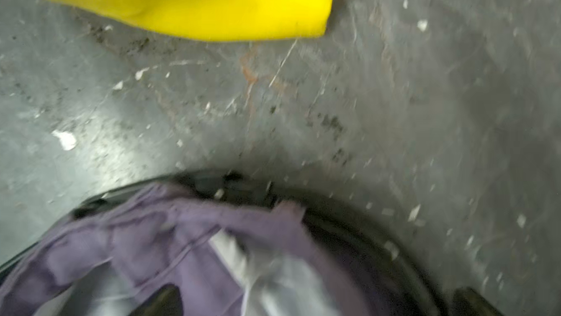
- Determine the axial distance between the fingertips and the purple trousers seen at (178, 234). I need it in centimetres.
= 2.9
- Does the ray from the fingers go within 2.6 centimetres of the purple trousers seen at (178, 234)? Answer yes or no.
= No
